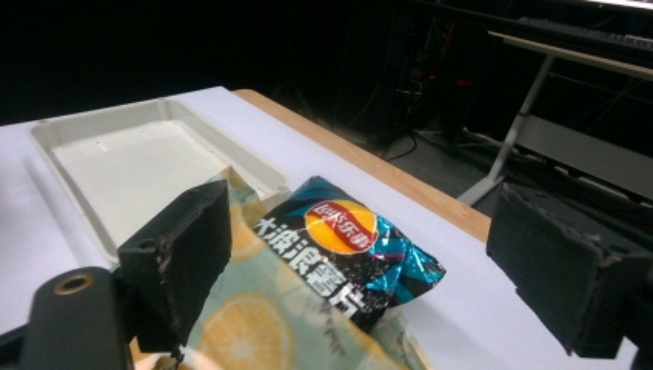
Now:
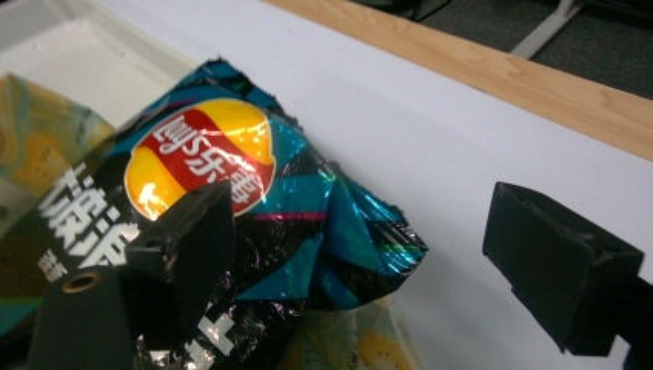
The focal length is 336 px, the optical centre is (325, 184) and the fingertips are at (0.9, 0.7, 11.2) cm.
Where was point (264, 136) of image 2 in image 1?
[371, 220]
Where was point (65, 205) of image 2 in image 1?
[275, 235]
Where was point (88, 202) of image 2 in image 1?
[289, 235]
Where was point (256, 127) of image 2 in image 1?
[368, 215]
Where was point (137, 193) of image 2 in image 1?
[316, 235]
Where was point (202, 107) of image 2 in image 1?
[337, 202]
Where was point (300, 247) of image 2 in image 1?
[391, 268]
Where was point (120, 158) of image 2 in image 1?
[298, 218]
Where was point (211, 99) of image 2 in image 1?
[338, 199]
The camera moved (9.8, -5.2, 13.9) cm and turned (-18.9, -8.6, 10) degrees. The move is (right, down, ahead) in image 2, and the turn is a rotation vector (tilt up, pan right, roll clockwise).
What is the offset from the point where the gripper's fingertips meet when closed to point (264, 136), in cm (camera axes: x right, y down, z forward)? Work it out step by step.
Same point in image 1: (371, 220)
Lens distortion: small
With the camera's turn undone = (371, 220) rotated by (18.9, 8.6, -10) degrees = (422, 94)
Shift in x = 422 - 264 = 158 px
Pixels from centre = 422 - 325 = 97 px
Depth = (focal length * move right - pixels from centre * move ahead) / shift = (336 * 9.8 - 97 * 13.9) / 158 = (3292.8 - 1348.3) / 158 = 1944.5 / 158 = 12.3 cm
Right of the camera = (x - centre x) * depth / focal length = (264 - 325) * 12.3 / 336 = -2.2 cm
Down from the camera = (y - centre y) * depth / focal length = (136 - 184) * 12.3 / 336 = -1.8 cm
Offset = (right, down, depth) - fingertips = (-2.2, -1.8, 12.3) - (0.9, 0.7, 11.2) = (-3.1, -2.5, 1.1) cm
Between the fingers? no
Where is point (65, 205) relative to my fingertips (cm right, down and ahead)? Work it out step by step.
Same point in image 1: (275, 235)
Lens distortion: small
With the camera's turn undone = (275, 235) rotated by (18.9, 8.6, -10) degrees = (326, 127)
Shift in x = 326 - 65 = 261 px
Pixels from centre = 326 - 325 = 1 px
Depth = (focal length * move right - pixels from centre * move ahead) / shift = (336 * 9.8 - 1 * 13.9) / 261 = (3292.8 - 13.9) / 261 = 3278.9 / 261 = 12.6 cm
Right of the camera: about -9.9 cm
Down from the camera: about 0.8 cm
Offset = (right, down, depth) - fingertips = (-9.9, 0.8, 12.6) - (0.9, 0.7, 11.2) = (-10.8, 0.1, 1.4) cm
Between the fingers? no
